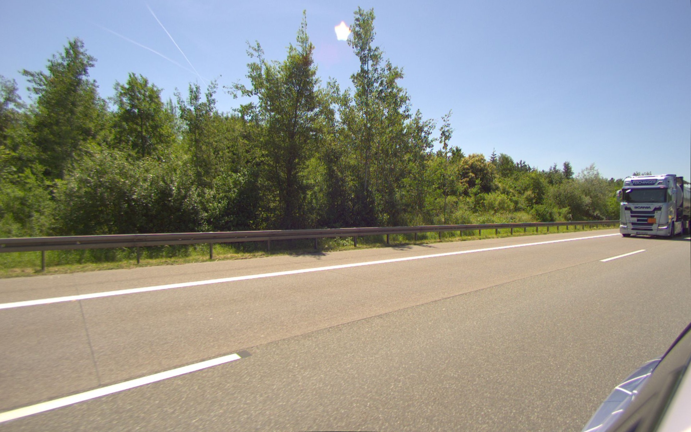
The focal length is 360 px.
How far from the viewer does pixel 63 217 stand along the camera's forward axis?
1128 cm

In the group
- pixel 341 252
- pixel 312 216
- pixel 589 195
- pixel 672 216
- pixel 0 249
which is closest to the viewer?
pixel 0 249

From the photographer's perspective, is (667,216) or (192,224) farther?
(667,216)

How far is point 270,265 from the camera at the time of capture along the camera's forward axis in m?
9.54

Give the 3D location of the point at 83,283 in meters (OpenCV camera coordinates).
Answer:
(-5.10, 1.37, 7.07)

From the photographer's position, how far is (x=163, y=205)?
42.8 feet

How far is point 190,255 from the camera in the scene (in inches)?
485

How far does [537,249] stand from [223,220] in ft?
41.2

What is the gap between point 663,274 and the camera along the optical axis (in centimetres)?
863

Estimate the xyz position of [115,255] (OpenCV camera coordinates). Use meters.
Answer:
(-6.81, 1.27, 10.78)

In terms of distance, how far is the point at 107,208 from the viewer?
40.1 feet

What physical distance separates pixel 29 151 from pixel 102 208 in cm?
879

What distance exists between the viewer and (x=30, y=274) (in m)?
7.70

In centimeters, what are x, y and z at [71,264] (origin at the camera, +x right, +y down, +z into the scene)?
(-761, 142, 1009)

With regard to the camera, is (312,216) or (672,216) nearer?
(312,216)

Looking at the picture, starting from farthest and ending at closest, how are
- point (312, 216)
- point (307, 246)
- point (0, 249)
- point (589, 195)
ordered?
point (589, 195)
point (312, 216)
point (307, 246)
point (0, 249)

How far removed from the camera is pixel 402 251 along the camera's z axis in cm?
1290

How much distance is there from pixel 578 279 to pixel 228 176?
44.2 ft

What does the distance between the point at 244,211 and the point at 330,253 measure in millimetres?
4901

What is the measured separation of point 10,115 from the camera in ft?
70.2

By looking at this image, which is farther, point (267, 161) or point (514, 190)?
point (514, 190)

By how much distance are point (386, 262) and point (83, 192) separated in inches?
373

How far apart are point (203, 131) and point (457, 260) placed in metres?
11.5
